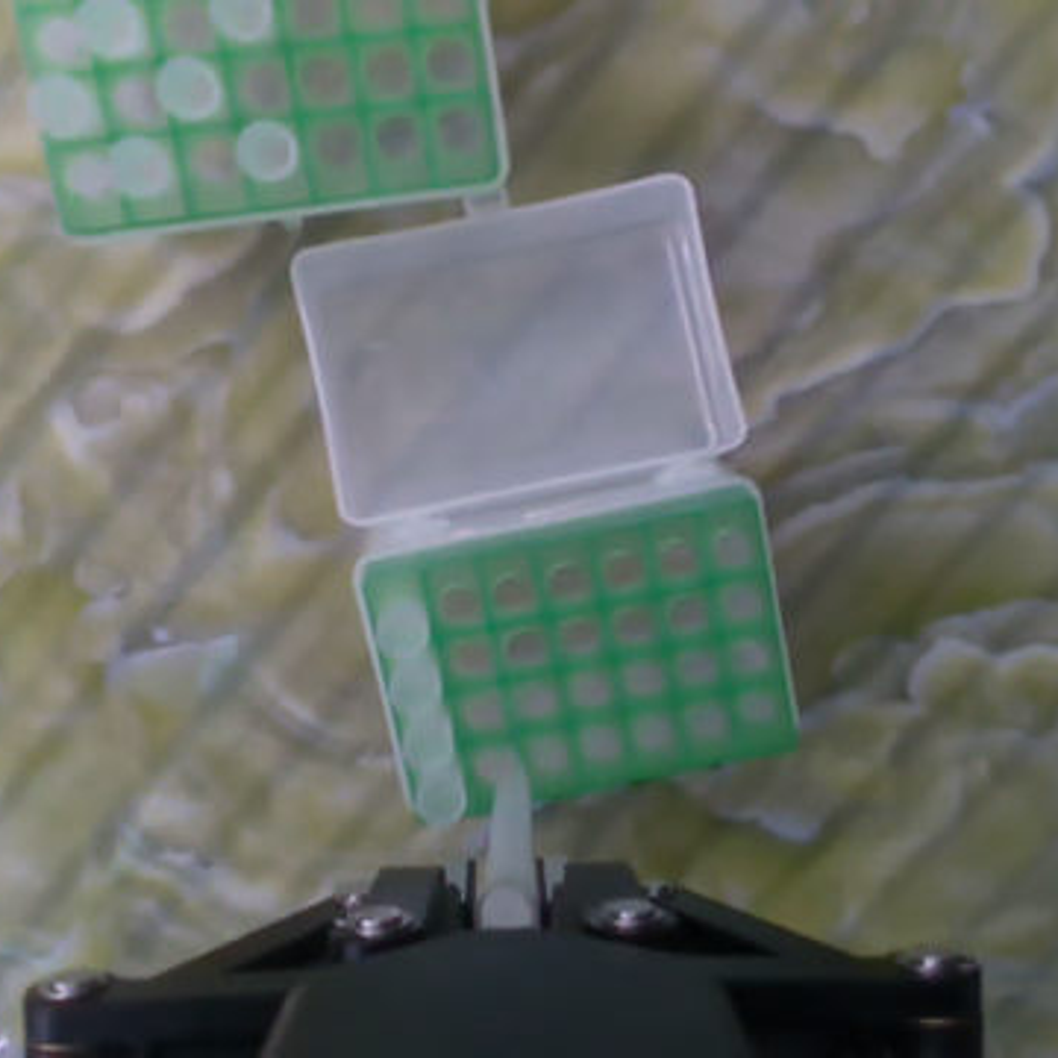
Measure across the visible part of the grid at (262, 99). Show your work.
True span ~ 12.0 cm
Edges: (37, 120), (494, 78)
Apparent span = sqrt((494 - 37)**2 + (120 - 78)**2) = 459 px
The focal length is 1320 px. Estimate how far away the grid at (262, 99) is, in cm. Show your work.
Depth = focal length * true span / apparent span = 1320 * 12.0 / 459 = 34.5 cm
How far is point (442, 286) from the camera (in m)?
0.497
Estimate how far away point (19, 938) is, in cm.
55.4
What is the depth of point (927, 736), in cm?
55.8
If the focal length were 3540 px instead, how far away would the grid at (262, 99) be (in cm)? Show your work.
Depth = focal length * true span / apparent span = 3540 * 12.0 / 459 = 92.5 cm
